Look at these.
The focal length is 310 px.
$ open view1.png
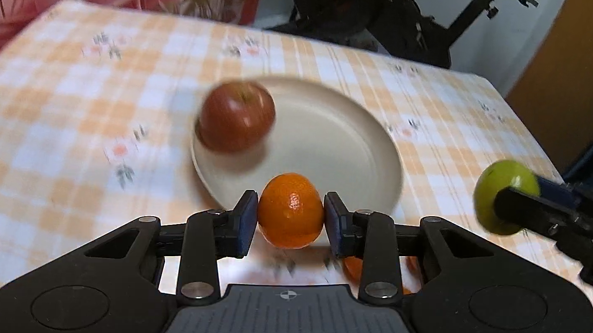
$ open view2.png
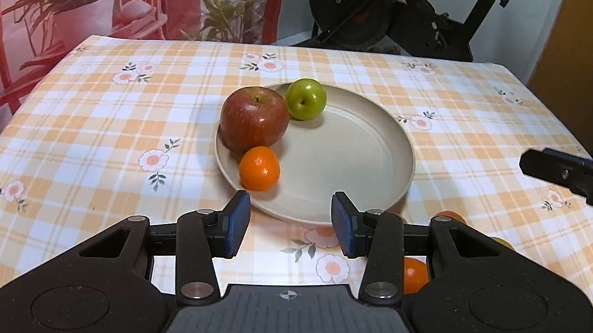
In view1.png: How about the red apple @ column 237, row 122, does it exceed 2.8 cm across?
yep
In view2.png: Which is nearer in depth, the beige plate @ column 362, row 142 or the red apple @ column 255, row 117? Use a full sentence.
From the camera's viewpoint, the closer of the beige plate @ column 362, row 142 and the red apple @ column 255, row 117 is the red apple.
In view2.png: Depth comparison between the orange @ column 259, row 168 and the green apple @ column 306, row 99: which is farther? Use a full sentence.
Between the orange @ column 259, row 168 and the green apple @ column 306, row 99, the object deeper in the scene is the green apple.
